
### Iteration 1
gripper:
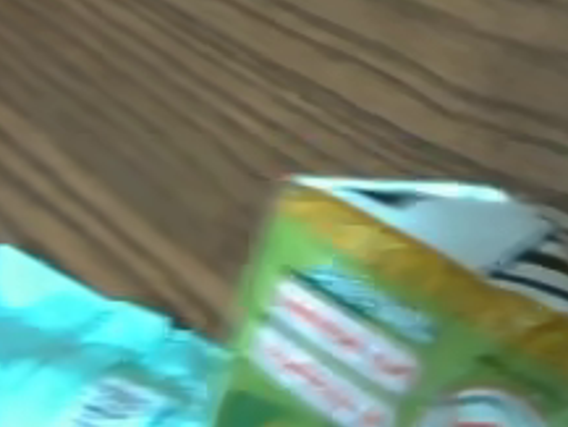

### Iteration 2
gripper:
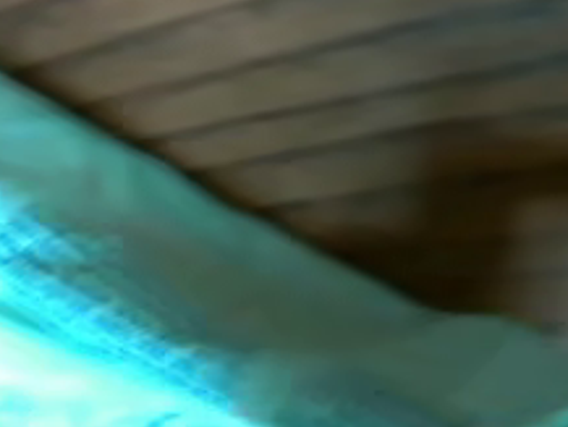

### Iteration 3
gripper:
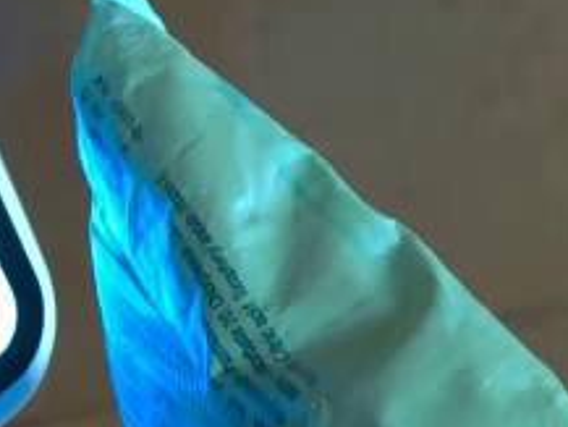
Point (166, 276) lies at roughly 9.2 centimetres from the camera.
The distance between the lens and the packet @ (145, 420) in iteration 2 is 12.4 centimetres.
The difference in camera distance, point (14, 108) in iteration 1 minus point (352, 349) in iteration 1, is 11.8 centimetres.
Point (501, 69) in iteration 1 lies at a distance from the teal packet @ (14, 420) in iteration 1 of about 10.2 centimetres.
